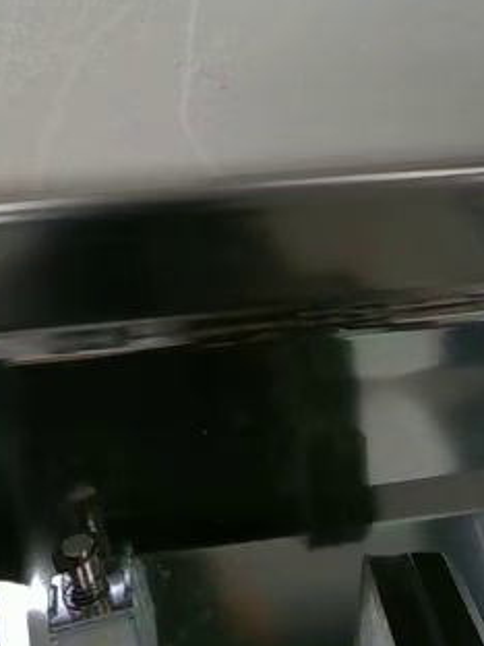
Prompt: Please report the distance between the lens and the spot at pixel column 209, row 313. Round it.
Response: 4 in.

Prompt: Tell me how far into the scene the spot at pixel column 139, row 9 sits, measured from the camera. Round it.
Response: 4 in.

Prompt: Ranking the spot at pixel column 412, row 599 and the spot at pixel column 472, row 555 by distance from the camera, which comes out farther?
Response: The spot at pixel column 472, row 555.

Prompt: Say the depth of the spot at pixel column 367, row 288. Round it.
Response: 4 in.

Prompt: How far from the camera would you say the spot at pixel column 73, row 133 is? Round it.
Response: 4 in.

